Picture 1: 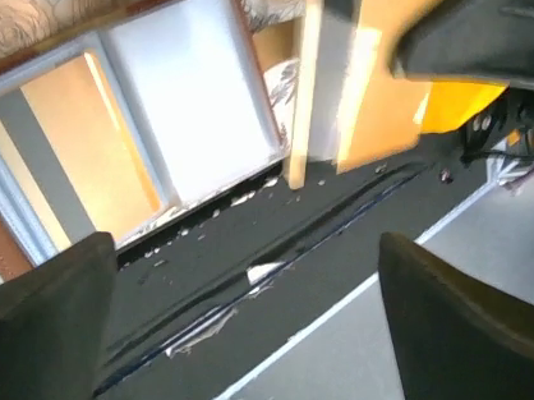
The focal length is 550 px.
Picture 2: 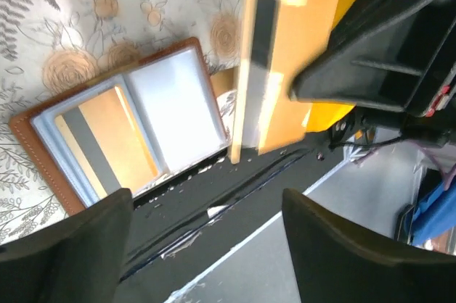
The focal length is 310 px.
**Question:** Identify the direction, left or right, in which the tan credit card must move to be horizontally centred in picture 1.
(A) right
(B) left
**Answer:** (A)

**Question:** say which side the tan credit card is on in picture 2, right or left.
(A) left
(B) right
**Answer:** (A)

